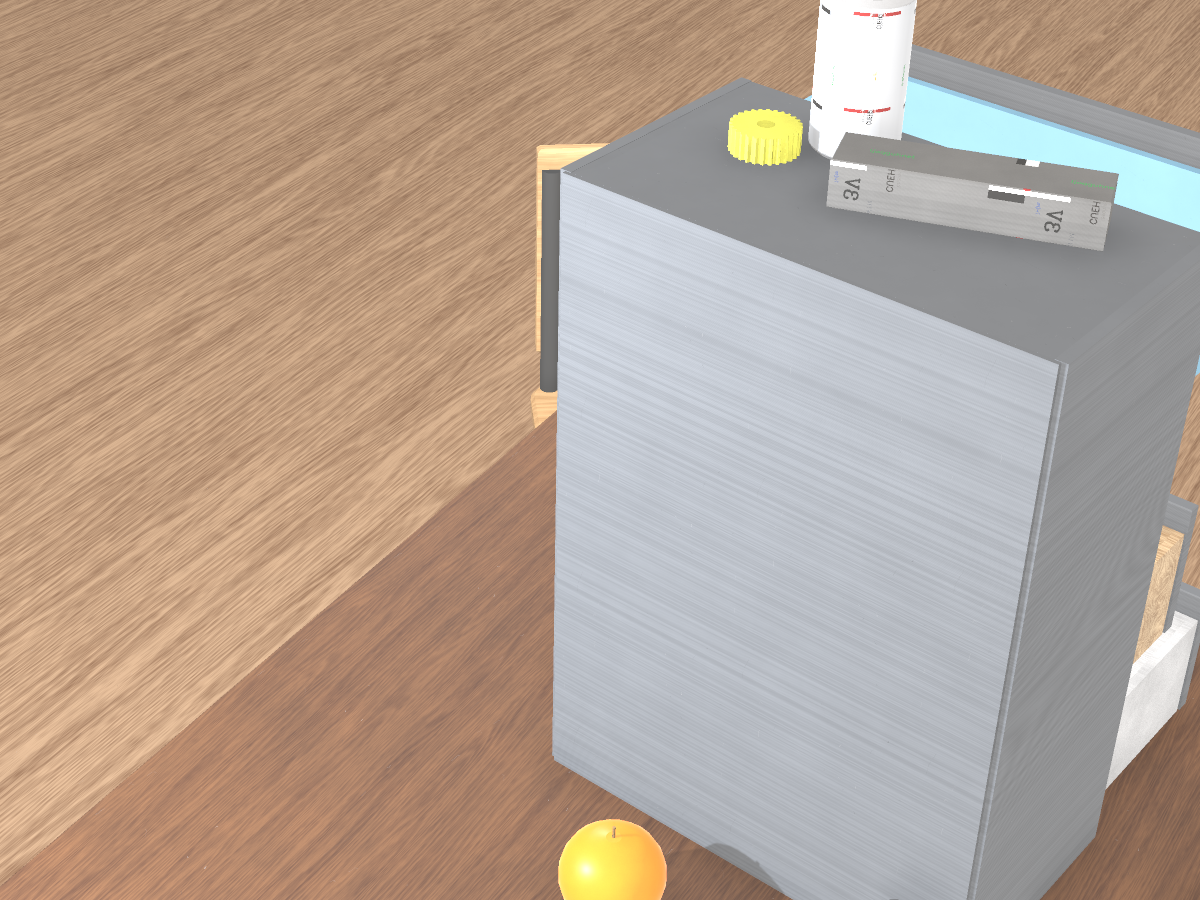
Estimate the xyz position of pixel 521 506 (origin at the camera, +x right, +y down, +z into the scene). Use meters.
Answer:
(-0.078, 0.056, 2.037)

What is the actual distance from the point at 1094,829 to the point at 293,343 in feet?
8.668

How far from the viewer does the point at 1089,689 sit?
4.928 feet

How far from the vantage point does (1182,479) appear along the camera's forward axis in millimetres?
3715

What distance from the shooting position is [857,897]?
5.084 feet

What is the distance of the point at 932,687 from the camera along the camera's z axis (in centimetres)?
140.5

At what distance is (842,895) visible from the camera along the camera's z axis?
1.560m

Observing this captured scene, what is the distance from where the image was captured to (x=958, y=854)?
145.8 cm

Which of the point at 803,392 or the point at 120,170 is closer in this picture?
the point at 803,392

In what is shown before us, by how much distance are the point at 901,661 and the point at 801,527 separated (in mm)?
115

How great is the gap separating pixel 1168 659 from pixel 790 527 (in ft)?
1.491

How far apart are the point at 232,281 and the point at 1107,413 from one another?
3150 mm

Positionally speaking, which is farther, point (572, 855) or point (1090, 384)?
point (572, 855)

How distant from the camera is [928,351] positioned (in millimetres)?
1283

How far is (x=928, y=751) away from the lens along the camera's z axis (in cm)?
143.4

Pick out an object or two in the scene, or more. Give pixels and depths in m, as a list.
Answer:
- gear [765,137]: 1.434 m

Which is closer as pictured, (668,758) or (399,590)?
(668,758)

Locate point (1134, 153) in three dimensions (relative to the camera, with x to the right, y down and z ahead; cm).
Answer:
(40.7, -22.6, 155.5)
